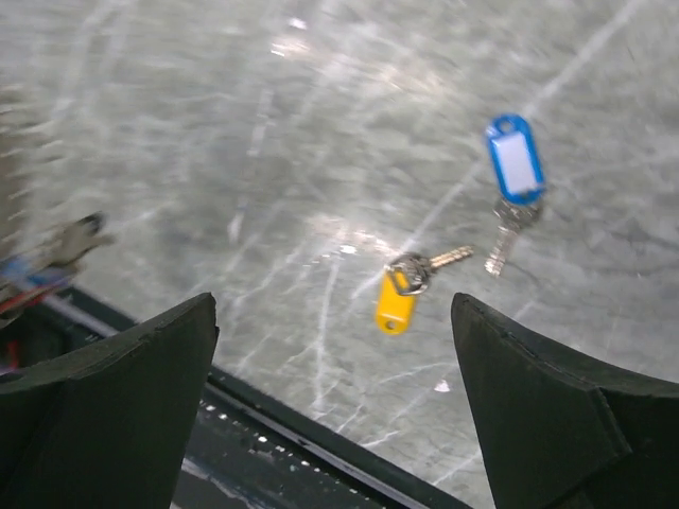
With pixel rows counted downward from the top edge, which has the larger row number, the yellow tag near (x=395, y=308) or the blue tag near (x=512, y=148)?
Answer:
the yellow tag
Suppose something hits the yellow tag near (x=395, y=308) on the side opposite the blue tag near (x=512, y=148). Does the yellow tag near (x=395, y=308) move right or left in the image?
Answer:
right
